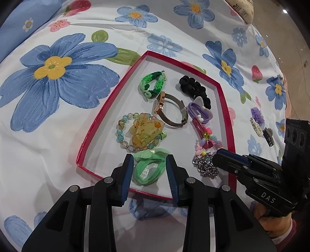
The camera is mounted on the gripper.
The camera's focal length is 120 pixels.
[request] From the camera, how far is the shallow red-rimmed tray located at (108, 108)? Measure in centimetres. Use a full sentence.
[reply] Measured from the camera, the shallow red-rimmed tray located at (108, 108) is 15.4 cm away.
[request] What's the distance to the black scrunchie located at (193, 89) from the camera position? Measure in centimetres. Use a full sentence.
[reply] The estimated depth of the black scrunchie located at (193, 89) from the camera is 23.0 cm.
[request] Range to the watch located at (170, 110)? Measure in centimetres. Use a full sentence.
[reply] From the viewpoint of this photo, the watch located at (170, 110) is 20.1 cm away.
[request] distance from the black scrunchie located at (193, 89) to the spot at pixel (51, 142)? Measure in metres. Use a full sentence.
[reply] The distance of the black scrunchie located at (193, 89) from the spot at pixel (51, 142) is about 0.261 m.
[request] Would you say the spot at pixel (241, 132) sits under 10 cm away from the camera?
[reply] no
